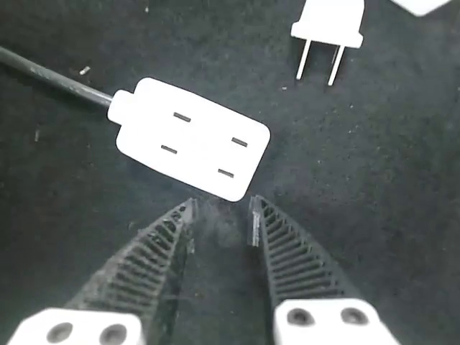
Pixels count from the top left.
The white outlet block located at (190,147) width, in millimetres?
Close to 32 mm.
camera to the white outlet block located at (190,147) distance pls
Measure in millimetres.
Maybe 120 mm.
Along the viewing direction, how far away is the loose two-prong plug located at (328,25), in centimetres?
The loose two-prong plug located at (328,25) sits about 11.4 cm away.
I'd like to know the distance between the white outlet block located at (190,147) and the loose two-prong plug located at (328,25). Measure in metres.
The distance is about 0.064 m.
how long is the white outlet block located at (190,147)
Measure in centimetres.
Roughly 5.9 cm at its longest.
